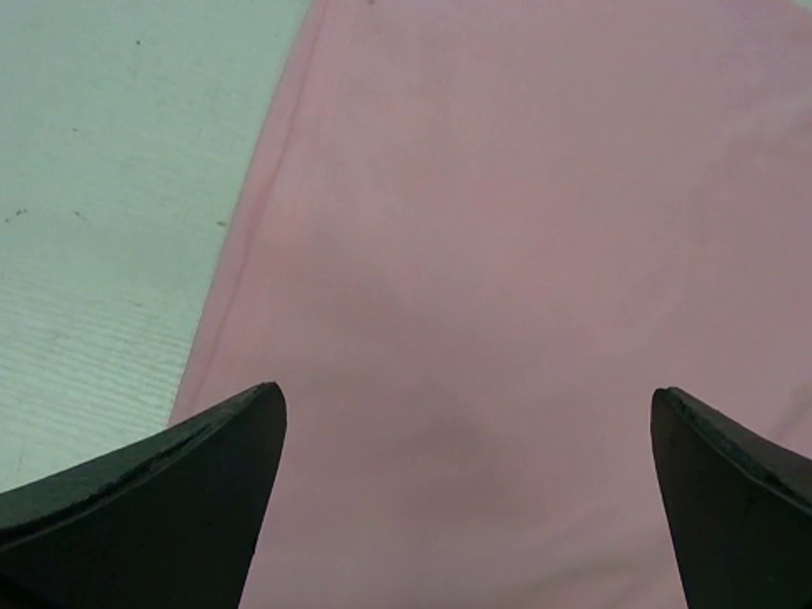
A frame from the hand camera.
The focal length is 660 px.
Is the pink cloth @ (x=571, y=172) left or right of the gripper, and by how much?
Right 4 cm

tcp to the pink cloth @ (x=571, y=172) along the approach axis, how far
20 cm

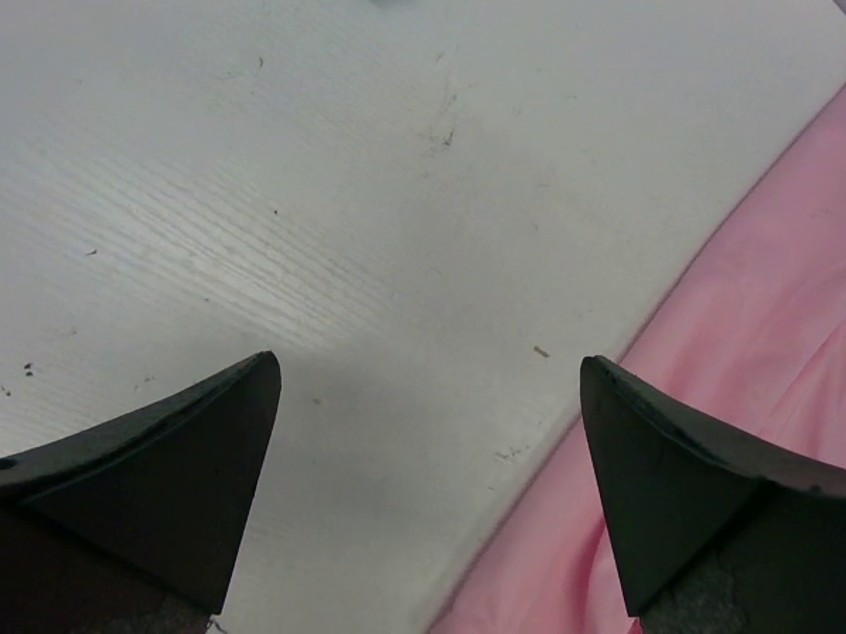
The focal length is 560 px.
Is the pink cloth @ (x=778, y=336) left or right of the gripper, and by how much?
Right 23 cm

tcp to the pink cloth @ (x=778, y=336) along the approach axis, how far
14 cm

